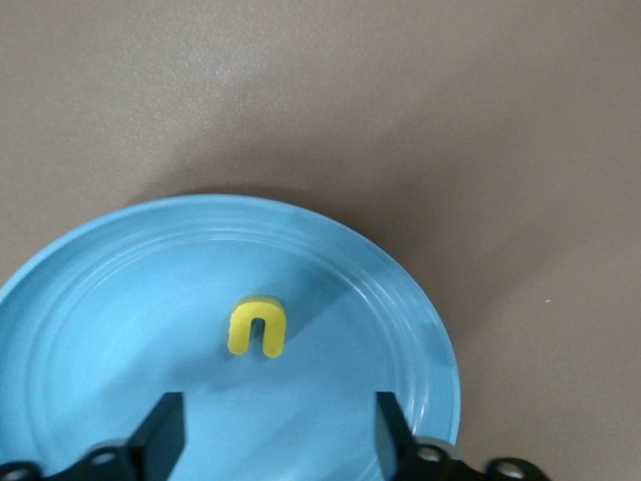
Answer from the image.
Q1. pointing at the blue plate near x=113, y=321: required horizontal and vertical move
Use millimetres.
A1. Left 70mm, up 33mm

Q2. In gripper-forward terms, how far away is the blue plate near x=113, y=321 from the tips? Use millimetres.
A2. 9mm

